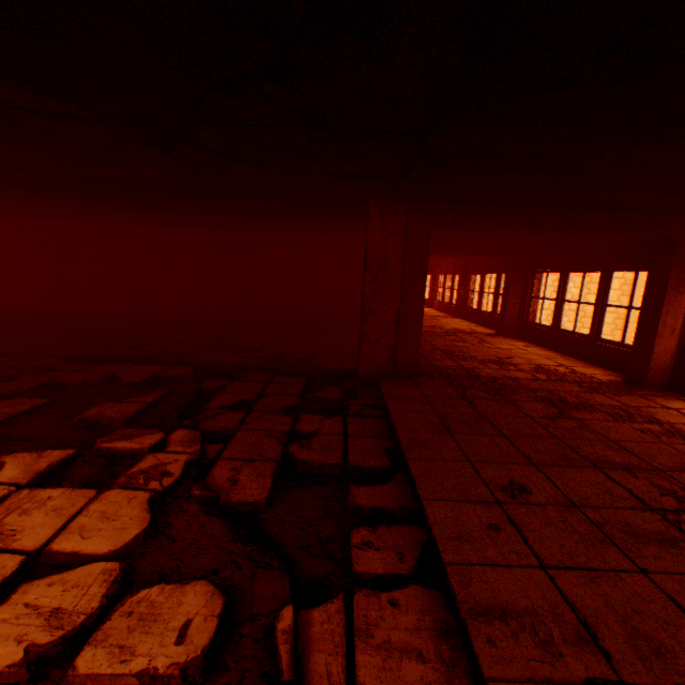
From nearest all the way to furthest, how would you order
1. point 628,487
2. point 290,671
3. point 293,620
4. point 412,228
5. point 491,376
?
1. point 290,671
2. point 293,620
3. point 628,487
4. point 412,228
5. point 491,376

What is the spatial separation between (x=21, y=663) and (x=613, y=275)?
51151 mm

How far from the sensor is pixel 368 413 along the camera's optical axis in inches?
164

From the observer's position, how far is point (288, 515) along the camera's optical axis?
95.2 inches

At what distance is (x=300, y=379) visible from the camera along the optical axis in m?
5.39

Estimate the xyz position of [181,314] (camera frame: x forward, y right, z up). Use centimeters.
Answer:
(1033, -486, 86)

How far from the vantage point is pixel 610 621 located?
63.0 inches

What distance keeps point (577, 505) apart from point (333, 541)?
5.75 ft

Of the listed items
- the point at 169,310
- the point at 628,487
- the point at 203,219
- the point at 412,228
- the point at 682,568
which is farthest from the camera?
the point at 169,310

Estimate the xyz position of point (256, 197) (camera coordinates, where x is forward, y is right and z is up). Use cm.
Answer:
(527, -132, 223)

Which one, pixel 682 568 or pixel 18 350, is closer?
pixel 682 568

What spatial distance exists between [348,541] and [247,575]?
64cm

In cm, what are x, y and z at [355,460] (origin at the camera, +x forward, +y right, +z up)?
(305, 12, -105)

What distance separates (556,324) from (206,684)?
9.62 meters

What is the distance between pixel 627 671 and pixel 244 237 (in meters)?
10.4

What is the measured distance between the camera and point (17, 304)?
10.3 meters

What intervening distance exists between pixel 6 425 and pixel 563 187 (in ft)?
21.1

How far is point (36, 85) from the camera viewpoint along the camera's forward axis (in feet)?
6.70

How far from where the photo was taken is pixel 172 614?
5.17ft

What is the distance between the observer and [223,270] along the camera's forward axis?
1009 cm

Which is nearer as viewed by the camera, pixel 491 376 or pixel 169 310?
pixel 491 376

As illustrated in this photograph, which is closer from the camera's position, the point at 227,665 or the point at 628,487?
the point at 227,665

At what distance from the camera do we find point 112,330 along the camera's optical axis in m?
8.13
